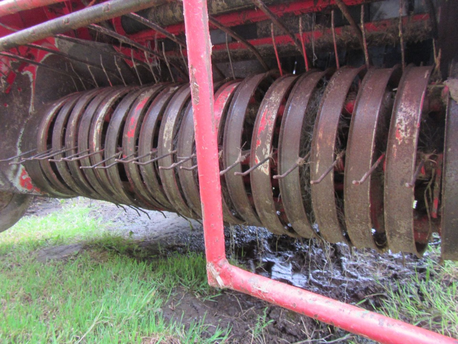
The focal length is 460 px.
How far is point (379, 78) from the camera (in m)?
1.269
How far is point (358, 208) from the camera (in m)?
1.238
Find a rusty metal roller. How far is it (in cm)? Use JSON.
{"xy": [270, 153], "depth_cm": 135.8}
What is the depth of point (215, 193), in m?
1.078
